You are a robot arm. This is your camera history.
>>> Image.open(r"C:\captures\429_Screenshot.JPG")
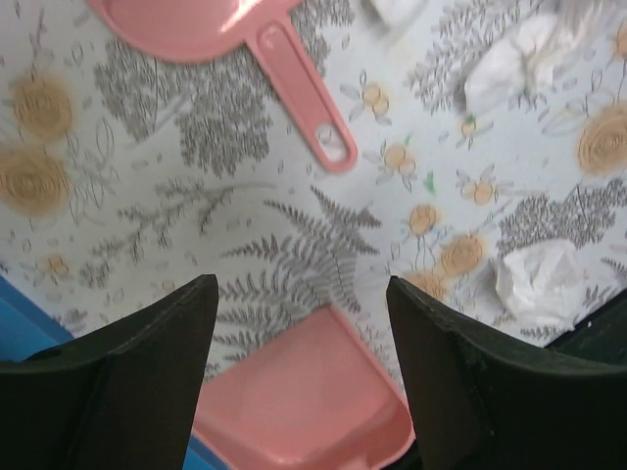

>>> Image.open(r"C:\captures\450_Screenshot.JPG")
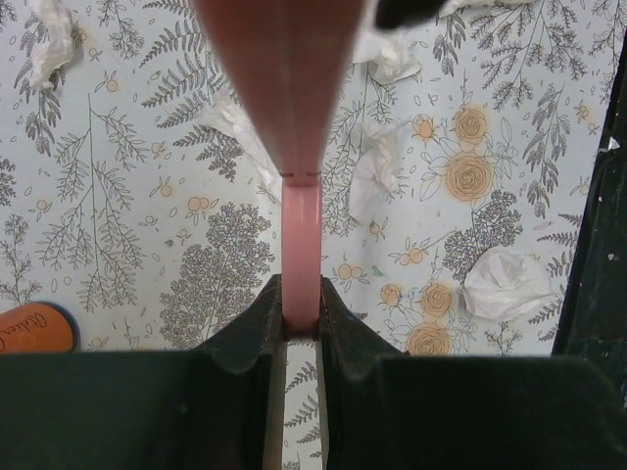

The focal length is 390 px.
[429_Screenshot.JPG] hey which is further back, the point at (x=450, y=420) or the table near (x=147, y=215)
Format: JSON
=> {"estimate": "table near (x=147, y=215)"}
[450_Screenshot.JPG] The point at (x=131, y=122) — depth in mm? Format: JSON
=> {"estimate_mm": 294}
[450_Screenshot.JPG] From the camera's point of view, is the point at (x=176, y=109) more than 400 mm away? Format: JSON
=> {"estimate": false}
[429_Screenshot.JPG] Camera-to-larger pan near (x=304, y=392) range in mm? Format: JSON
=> {"estimate_mm": 287}
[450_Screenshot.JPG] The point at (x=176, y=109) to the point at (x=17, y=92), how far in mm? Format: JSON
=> {"estimate_mm": 119}
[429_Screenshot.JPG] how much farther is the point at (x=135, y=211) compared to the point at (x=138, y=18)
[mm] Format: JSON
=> {"estimate_mm": 41}
